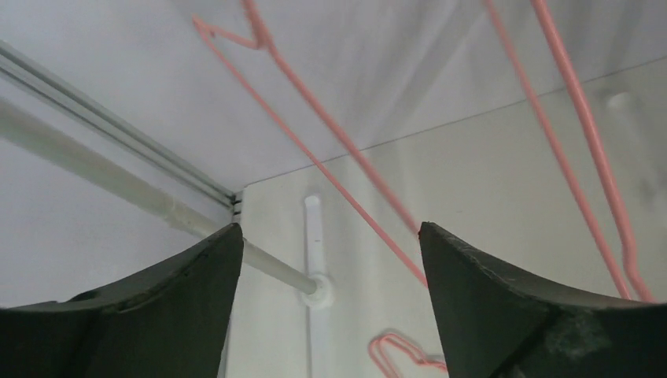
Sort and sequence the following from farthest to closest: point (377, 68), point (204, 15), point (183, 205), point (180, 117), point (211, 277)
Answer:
point (180, 117) > point (377, 68) > point (204, 15) > point (183, 205) > point (211, 277)

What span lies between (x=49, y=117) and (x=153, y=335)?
596mm

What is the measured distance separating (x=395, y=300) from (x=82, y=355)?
1.698 feet

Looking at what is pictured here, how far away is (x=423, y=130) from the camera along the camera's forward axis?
64.8 centimetres

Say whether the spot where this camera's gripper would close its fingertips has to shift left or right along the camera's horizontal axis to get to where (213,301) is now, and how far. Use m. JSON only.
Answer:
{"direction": "left", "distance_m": 0.039}

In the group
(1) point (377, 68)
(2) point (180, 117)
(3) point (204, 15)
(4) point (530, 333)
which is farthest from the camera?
(2) point (180, 117)

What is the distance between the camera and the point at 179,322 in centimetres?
8.9

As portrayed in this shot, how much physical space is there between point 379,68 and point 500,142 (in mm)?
245

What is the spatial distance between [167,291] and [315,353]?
0.53m

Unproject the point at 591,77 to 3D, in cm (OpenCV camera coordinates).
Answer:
(41.9, -18.4, 54.7)

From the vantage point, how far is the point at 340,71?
1.700 feet

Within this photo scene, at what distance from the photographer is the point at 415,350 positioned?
489 millimetres

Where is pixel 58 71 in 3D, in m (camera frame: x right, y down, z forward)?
(-0.413, -0.177, 0.500)

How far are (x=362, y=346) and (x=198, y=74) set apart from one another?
49.0 centimetres

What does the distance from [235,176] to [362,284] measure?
0.39 metres

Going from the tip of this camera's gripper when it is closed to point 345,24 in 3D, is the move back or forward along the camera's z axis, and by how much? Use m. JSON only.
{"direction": "forward", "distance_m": 0.301}

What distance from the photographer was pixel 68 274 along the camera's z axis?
478mm

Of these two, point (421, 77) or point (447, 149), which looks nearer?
point (421, 77)

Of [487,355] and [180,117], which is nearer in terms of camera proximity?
[487,355]

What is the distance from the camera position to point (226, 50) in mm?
479

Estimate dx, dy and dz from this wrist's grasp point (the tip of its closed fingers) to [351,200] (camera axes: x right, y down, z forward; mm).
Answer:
(33, 2, 485)

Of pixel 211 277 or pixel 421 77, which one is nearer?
pixel 211 277

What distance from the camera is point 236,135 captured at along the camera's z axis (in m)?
0.64

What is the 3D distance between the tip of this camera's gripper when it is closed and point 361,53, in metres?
0.41

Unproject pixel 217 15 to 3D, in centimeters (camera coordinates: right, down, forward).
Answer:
(-15.2, -22.6, 43.4)

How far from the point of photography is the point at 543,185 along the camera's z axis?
20.16 inches

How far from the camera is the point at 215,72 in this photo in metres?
0.51
